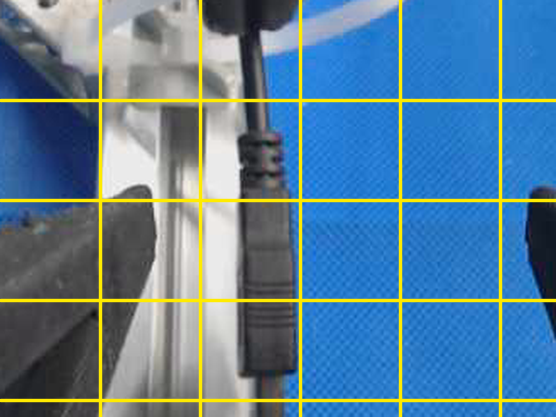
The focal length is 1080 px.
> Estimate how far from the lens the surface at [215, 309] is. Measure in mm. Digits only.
182
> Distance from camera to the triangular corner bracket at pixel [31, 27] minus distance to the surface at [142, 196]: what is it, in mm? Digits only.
58
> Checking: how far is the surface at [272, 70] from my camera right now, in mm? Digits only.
235
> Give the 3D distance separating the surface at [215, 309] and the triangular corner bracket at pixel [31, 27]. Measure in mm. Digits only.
70
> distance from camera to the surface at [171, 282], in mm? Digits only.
187
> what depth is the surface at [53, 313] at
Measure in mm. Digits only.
114
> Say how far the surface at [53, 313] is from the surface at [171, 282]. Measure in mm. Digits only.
73
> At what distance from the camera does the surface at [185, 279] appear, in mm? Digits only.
188
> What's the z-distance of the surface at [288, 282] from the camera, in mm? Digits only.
152
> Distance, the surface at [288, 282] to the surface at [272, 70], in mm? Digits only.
92
